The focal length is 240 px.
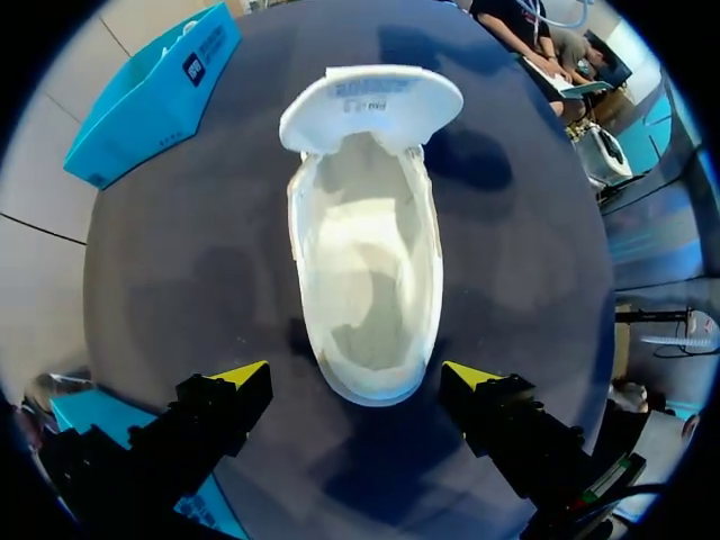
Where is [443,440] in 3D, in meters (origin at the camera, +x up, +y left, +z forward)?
(-0.177, -0.093, 0.199)

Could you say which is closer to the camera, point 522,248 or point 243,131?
point 522,248

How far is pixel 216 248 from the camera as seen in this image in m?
0.23

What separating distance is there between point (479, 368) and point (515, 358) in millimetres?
49

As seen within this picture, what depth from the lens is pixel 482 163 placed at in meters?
0.24

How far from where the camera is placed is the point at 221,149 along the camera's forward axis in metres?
0.24

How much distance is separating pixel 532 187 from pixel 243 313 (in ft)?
1.24

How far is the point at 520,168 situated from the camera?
0.24 metres

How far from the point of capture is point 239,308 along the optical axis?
0.22 metres

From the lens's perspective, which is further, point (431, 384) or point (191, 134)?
point (191, 134)

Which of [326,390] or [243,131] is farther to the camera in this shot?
[243,131]

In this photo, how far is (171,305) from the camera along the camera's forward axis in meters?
0.22

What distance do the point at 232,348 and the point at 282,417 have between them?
89 mm

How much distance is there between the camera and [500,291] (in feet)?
0.72

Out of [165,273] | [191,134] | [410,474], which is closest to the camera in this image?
[410,474]

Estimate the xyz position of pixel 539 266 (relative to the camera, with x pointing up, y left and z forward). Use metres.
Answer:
(0.011, -0.215, 0.221)

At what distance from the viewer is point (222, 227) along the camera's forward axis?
0.756 ft

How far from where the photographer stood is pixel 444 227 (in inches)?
8.93

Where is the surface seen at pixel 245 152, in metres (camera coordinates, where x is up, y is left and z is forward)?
(0.152, 0.138, 0.242)

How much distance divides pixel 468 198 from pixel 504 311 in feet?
0.42

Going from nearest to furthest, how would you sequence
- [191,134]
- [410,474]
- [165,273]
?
[410,474], [165,273], [191,134]

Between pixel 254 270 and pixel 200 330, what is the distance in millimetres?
96

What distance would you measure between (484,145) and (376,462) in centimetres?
39.7
